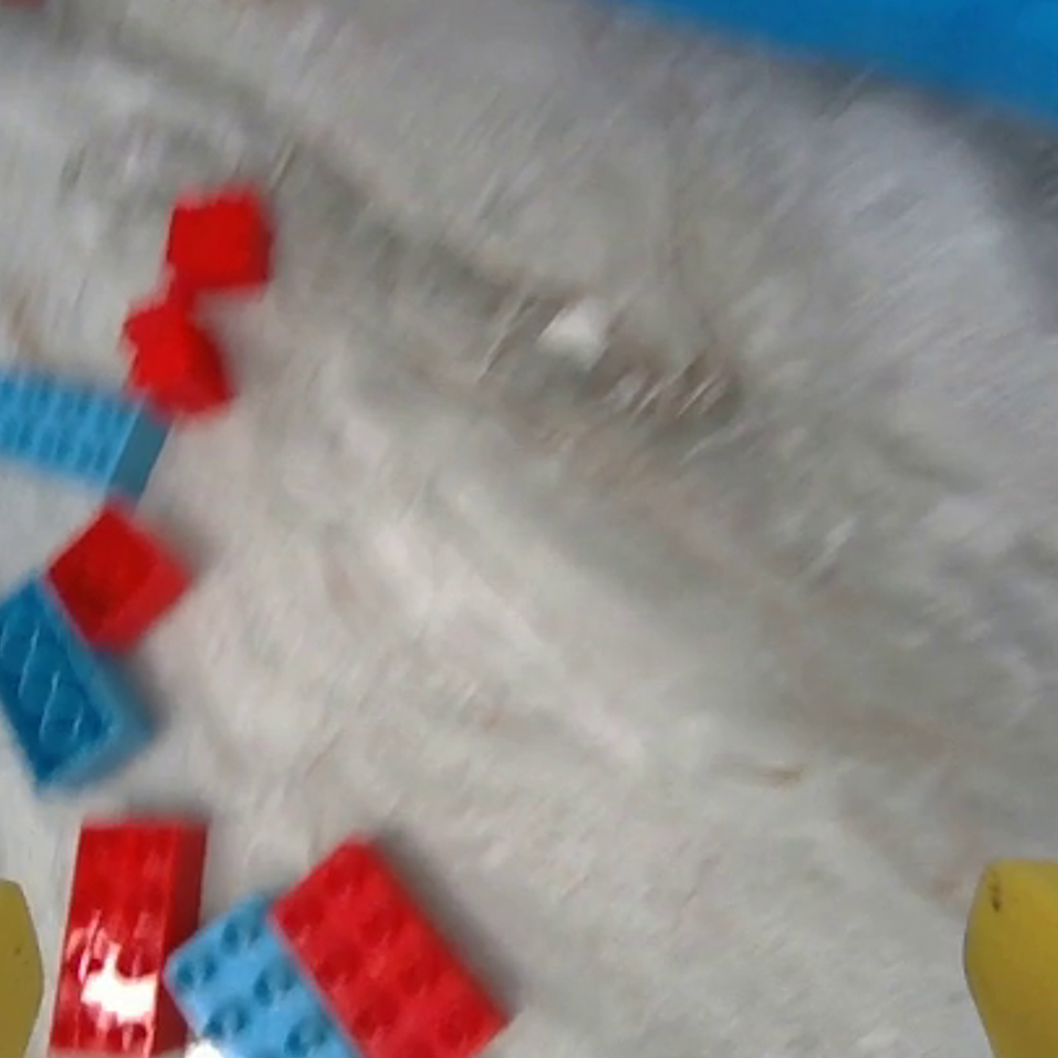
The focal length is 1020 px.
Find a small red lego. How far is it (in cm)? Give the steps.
Position in the image: (113, 577)
Edge pixels: (73, 622), (158, 537)
Apparent size = sqrt((158 - 73)^2 + (622 - 537)^2) = 120 px
Real size: about 3.7 cm
Depth = focal length * real size / apparent size = 1020 * 3.7 / 120 = 31.4 cm
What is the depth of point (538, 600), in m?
0.31
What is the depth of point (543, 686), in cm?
29.8
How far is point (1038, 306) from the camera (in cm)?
30.2
